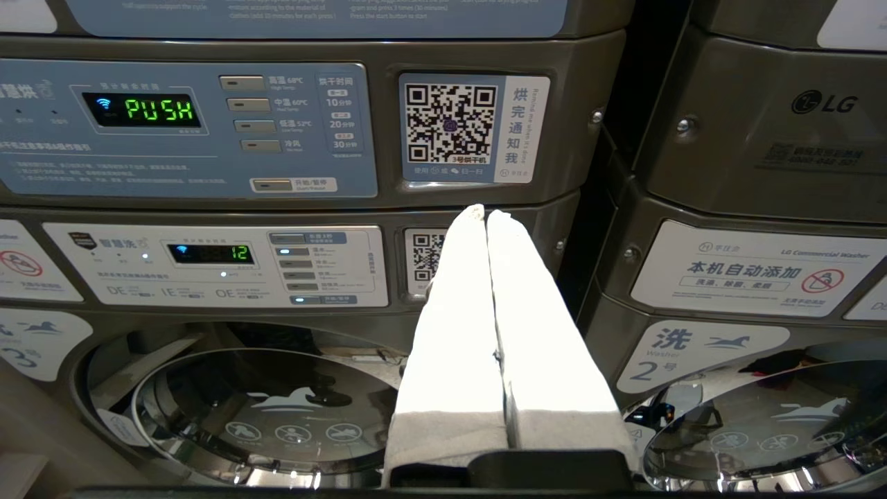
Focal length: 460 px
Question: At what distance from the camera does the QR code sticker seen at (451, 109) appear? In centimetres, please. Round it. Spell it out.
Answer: thirty-one centimetres

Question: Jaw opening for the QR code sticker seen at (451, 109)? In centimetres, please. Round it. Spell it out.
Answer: six centimetres

